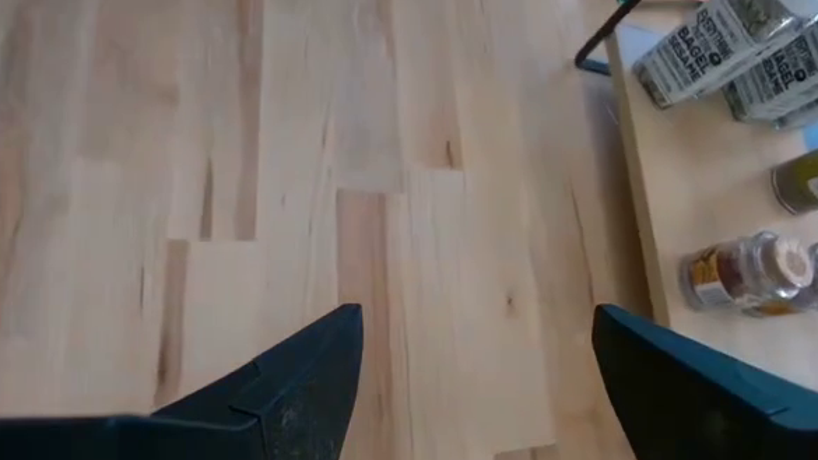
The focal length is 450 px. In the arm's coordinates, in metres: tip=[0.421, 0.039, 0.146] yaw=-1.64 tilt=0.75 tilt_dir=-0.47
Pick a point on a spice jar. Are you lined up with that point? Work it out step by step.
Spice jar: pixel (751, 271)
Where the gripper would land, going straight down: (358, 361)
Offset right in the picture ~ 0.203 m
Offset up in the picture ~ 0.048 m
Picture right, in the arm's axes = (cos(yaw), sin(yaw)) = (cos(-1.64), sin(-1.64)) = (-0.069, -0.998)
Picture up, in the arm's axes = (-sin(yaw), cos(yaw)) = (0.998, -0.069)
Move = offset right * picture right + offset up * picture up = 0.203 * (-0.069, -0.998) + 0.048 * (0.998, -0.069) = (0.034, -0.206) m
Goal = tip + move = (0.421, 0.039) + (0.034, -0.206) = (0.455, -0.167) m
Distance to move = sqrt(0.034**2 + (-0.206)**2) = 0.209 m
Lined up (within 0.02 m)? 0.209 >= 0.02, so no
